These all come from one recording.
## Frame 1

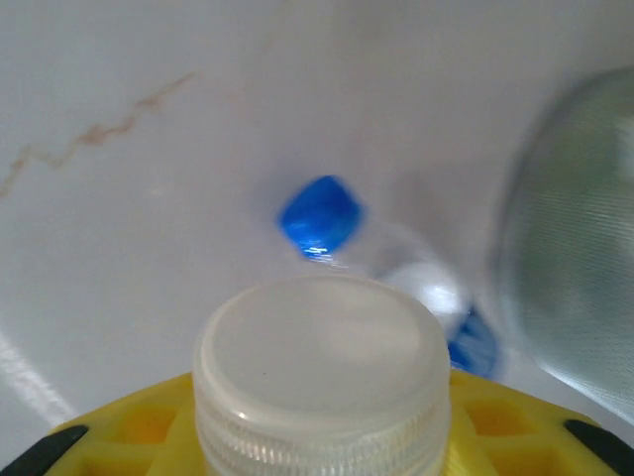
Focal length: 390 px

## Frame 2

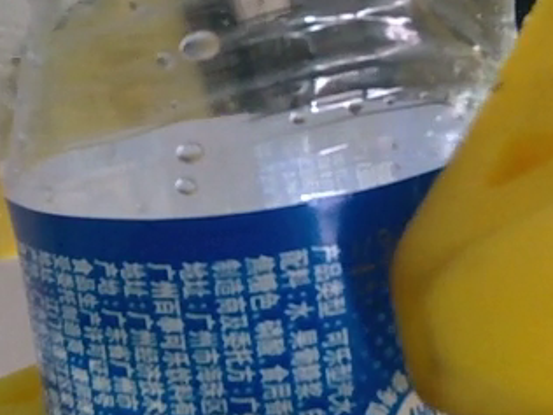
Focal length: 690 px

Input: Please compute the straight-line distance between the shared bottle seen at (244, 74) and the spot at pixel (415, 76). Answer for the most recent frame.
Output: 1.5 cm
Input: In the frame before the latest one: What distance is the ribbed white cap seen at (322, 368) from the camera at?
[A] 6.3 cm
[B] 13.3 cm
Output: [A]
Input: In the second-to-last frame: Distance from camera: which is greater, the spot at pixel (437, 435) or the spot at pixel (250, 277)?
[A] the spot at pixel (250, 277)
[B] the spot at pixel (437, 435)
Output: [A]
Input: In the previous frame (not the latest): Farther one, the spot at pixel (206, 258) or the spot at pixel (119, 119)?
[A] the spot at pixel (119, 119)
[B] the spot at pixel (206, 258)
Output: [B]
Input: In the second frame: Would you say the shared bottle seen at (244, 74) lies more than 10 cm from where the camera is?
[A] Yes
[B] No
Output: [B]
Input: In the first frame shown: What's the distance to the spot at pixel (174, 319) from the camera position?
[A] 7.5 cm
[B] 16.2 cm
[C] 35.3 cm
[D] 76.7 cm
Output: [B]
